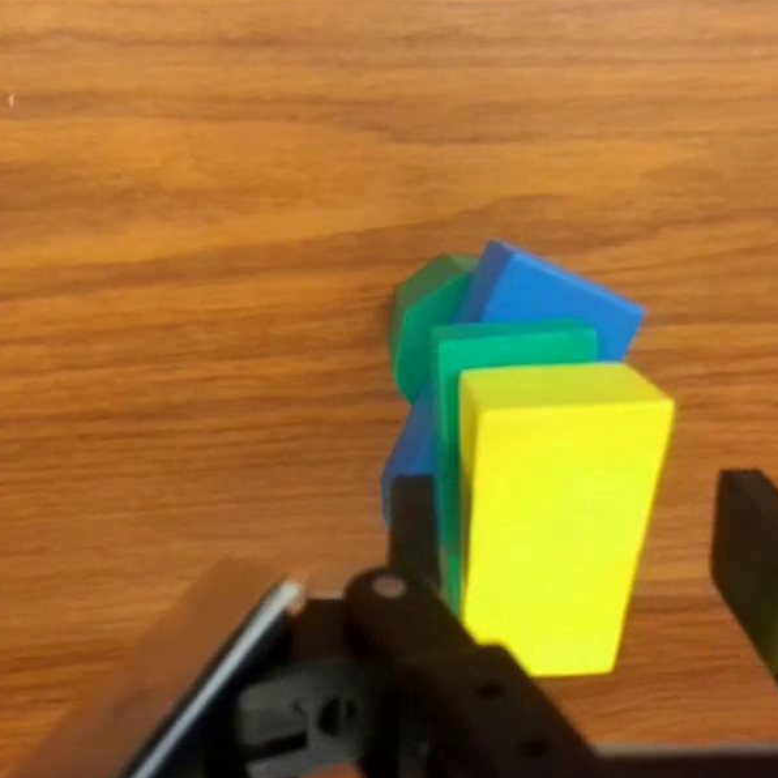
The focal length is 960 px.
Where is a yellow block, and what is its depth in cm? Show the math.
Position in the image: (563, 420)
Opposite edges: (464, 521), (648, 518)
Apparent span = √((648 − 464)² + (521 − 518)²) = 184 px
Real span ≈ 3.1 cm
Distance = focal length × real span / apparent span = 960 × 3.1 / 184 = 16.2 cm
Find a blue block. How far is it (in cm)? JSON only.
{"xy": [522, 290], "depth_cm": 18.0}
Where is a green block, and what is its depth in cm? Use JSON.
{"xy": [430, 293], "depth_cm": 21.4}
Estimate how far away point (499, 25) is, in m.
0.231
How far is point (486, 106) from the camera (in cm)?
23.6
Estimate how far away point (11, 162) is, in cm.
23.4
